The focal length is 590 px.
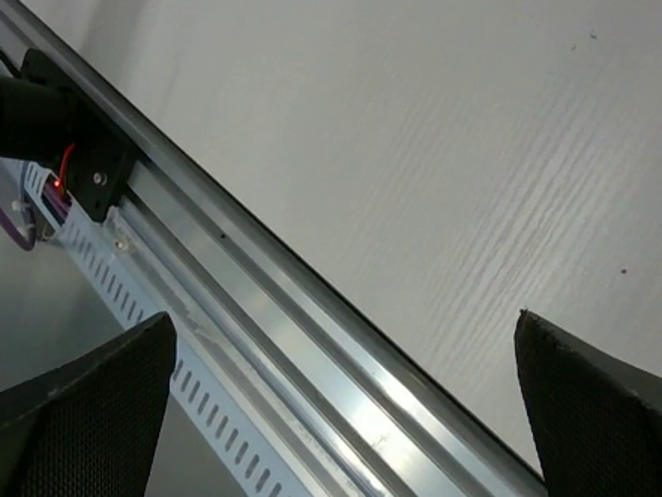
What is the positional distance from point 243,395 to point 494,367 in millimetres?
164

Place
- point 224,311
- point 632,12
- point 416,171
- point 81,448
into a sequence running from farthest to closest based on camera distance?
point 224,311 → point 416,171 → point 632,12 → point 81,448

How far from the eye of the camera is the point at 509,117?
0.849 feet

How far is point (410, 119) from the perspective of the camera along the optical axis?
0.956ft

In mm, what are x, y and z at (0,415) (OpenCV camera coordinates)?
(-47, 24, 85)

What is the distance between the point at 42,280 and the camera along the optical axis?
1.713 ft

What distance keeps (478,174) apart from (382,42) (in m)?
0.09

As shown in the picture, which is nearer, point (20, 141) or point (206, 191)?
point (206, 191)

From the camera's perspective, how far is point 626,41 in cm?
22.8

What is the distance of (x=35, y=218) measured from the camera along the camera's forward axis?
0.54 m

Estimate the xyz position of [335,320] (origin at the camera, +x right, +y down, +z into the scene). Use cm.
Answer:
(0.3, 3.9, 31.9)

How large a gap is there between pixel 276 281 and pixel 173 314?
99 mm

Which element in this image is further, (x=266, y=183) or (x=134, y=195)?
(x=134, y=195)

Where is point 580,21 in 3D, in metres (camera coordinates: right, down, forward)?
(0.104, -0.095, 0.240)

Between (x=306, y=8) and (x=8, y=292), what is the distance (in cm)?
41.1

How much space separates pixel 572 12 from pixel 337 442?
0.24 m

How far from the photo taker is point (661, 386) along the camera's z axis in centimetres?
9.4

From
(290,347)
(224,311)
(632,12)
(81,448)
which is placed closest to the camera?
(81,448)

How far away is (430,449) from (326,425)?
0.209 ft

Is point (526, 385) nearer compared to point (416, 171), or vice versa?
point (526, 385)

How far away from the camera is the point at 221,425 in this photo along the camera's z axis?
14.64 inches

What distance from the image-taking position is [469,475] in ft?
0.88

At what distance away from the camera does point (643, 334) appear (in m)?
0.22
